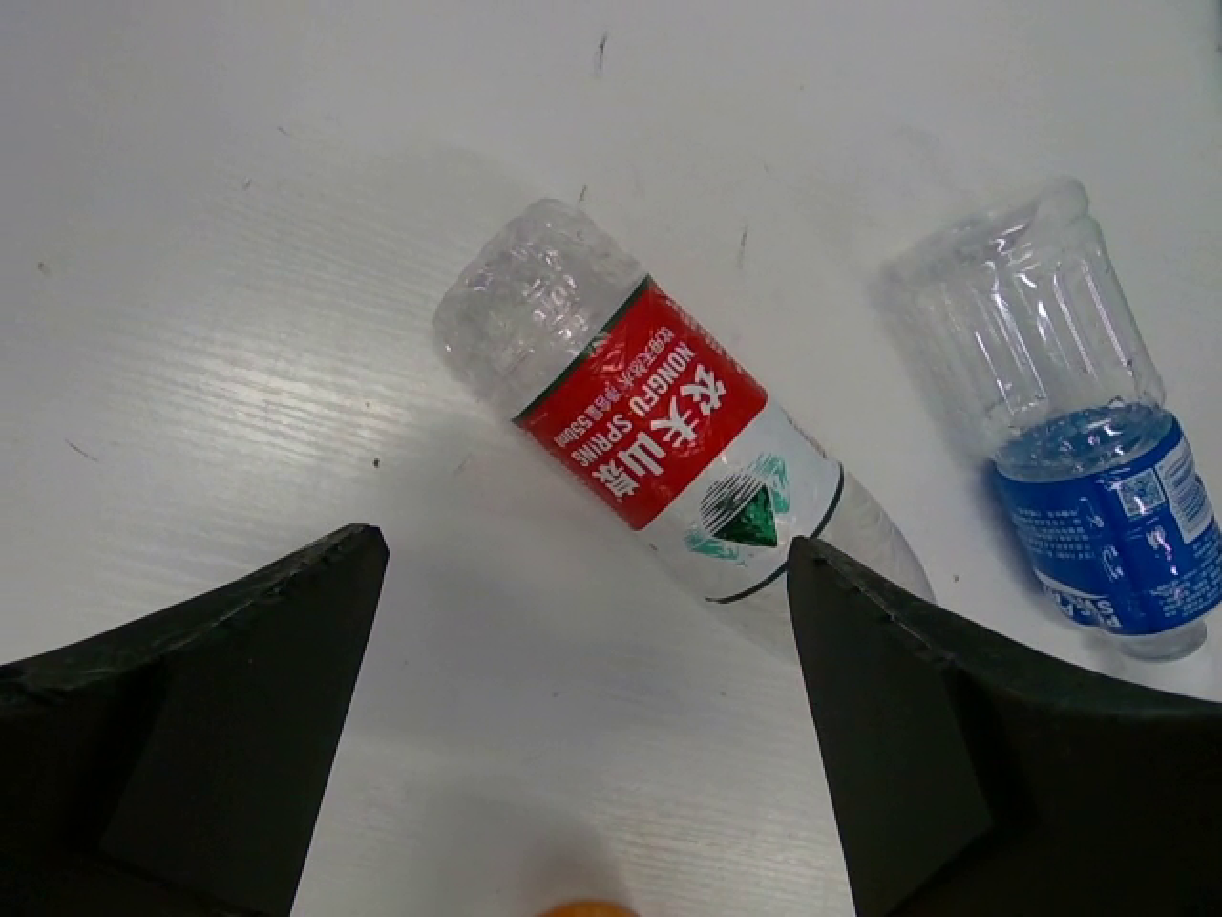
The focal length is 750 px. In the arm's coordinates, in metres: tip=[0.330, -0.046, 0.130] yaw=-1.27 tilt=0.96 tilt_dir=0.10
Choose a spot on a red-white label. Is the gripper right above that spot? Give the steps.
Red-white label: at (640, 411)
Where the gripper would land: (504, 528)
Gap right in the image ≈ 0.029 m
Gap up in the image ≈ 0.035 m
Image right, in the arm's axes = (cos(yaw), sin(yaw)) = (cos(-1.27), sin(-1.27)) = (0.296, -0.955)
Image up, in the arm's axes = (-sin(yaw), cos(yaw)) = (0.955, 0.296)
Move = gap right × image right + gap up × image up = 0.029 × (0.296, -0.955) + 0.035 × (0.955, 0.296) = (0.042, -0.017) m
New position = tip + move = (0.330, -0.046) + (0.042, -0.017) = (0.372, -0.063) m
Length of the move = √(0.042² + (-0.017)²) = 0.045 m
Lined up (within 0.02 m)? 0.045 ≥ 0.02, so no
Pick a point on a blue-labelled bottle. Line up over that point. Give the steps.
Blue-labelled bottle: at (1089, 459)
Where the gripper would land: (504, 528)
Gap right in the image ≈ 0.194 m
Gap up in the image ≈ 0.026 m
Image right, in the arm's axes = (cos(yaw), sin(yaw)) = (cos(-1.27), sin(-1.27)) = (0.296, -0.955)
Image up, in the arm's axes = (-sin(yaw), cos(yaw)) = (0.955, 0.296)
Move = gap right × image right + gap up × image up = 0.194 × (0.296, -0.955) + 0.026 × (0.955, 0.296) = (0.082, -0.178) m
New position = tip + move = (0.330, -0.046) + (0.082, -0.178) = (0.412, -0.224) m
Length of the move = √(0.082² + (-0.178)²) = 0.196 m
Already lined up (within 0.02 m)? 0.196 ≥ 0.02, so no
